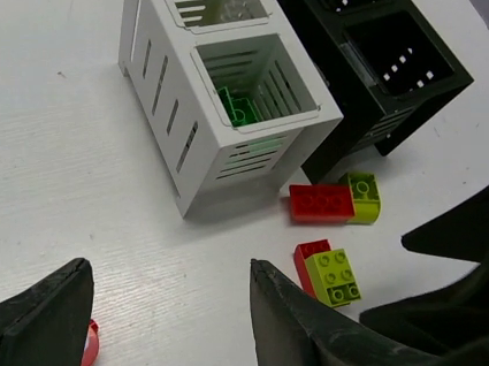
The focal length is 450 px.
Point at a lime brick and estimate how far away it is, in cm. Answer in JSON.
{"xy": [328, 268], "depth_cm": 39.3}
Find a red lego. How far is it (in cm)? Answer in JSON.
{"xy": [315, 203], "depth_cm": 43.7}
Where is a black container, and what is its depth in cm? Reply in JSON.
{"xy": [390, 70], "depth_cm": 44.1}
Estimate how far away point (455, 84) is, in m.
0.38
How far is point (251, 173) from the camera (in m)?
0.41
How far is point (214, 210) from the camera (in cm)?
43.6
